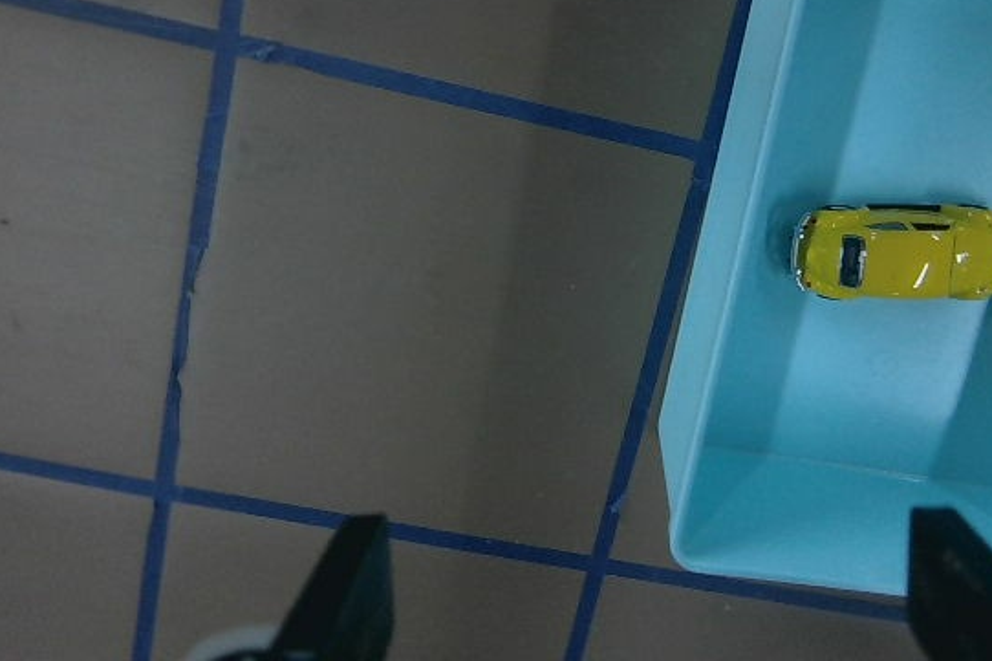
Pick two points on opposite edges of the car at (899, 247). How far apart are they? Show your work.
Physical span ≈ 4.5 cm
Endpoints: (899, 205), (899, 297)
Apparent span = 297 − 205 = 92 px
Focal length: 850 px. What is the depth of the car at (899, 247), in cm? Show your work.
Depth = focal length × physical span ÷ apparent span = 850 × 4.5 ÷ 92 = 41.6 cm
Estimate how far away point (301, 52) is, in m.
0.41
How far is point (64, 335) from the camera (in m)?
0.44
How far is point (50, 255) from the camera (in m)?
0.43
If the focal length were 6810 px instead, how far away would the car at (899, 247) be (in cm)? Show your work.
Depth = focal length × physical span ÷ apparent span = 6810 × 4.5 ÷ 92 = 333.1 cm
